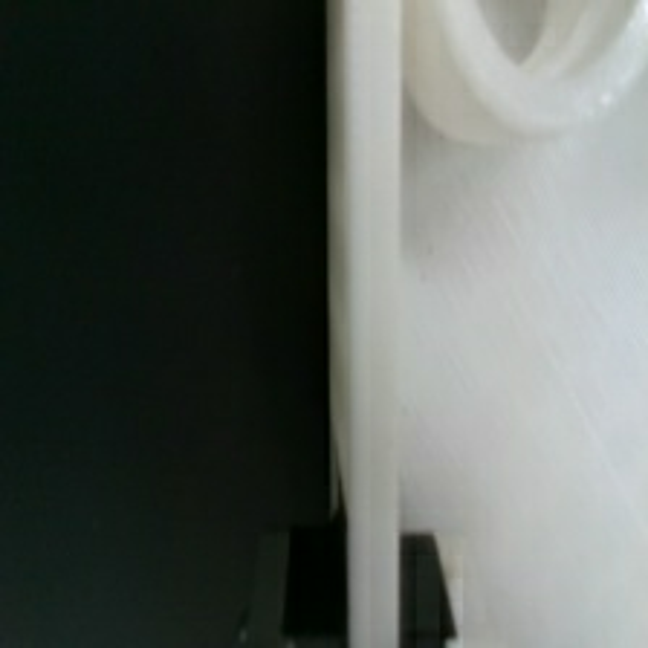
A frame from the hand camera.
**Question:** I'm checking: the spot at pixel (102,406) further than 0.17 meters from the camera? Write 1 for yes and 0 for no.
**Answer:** 0

